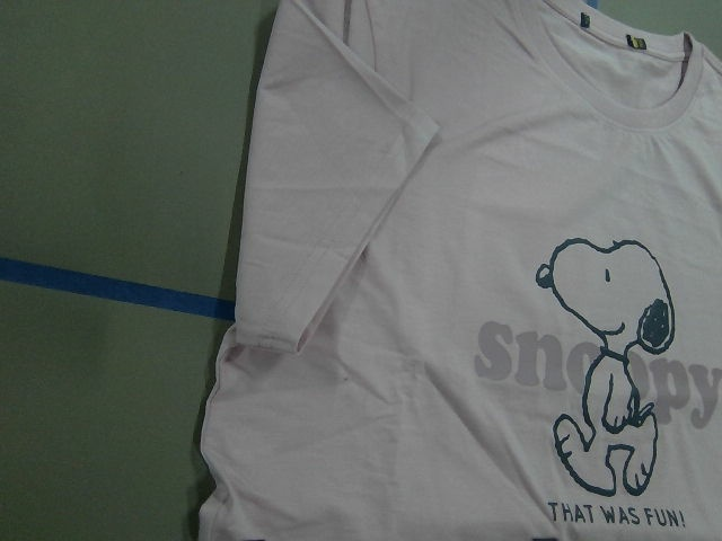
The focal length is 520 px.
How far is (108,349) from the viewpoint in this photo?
0.246 meters

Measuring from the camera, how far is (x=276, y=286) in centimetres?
27.3

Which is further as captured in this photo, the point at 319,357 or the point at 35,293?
the point at 319,357

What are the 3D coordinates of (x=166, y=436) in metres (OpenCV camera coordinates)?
(-0.092, 0.077, 0.248)

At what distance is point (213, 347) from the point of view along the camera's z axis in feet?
0.862

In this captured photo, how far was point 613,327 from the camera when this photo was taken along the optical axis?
1.169ft

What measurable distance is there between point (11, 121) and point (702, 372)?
1.498ft

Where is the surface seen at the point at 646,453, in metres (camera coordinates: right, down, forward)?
(0.190, 0.120, 0.348)

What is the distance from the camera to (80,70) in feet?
0.863

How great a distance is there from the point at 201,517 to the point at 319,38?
0.269 meters

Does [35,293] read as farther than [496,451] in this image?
No

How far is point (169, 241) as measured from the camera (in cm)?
26.4

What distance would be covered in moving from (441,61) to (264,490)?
0.916 ft

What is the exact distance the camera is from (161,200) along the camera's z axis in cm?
26.6

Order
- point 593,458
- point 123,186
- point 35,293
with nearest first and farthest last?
point 35,293 → point 123,186 → point 593,458

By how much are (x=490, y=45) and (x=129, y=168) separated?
250 mm

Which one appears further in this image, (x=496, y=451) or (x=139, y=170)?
(x=496, y=451)

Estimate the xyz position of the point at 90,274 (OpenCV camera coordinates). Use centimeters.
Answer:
(-12.8, 0.0, 24.8)

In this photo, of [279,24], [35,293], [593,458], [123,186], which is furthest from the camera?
[593,458]

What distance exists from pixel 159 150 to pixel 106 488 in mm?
164

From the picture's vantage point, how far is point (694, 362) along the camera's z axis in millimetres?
377

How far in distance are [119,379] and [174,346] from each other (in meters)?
0.028

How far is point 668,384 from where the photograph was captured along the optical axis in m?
0.365
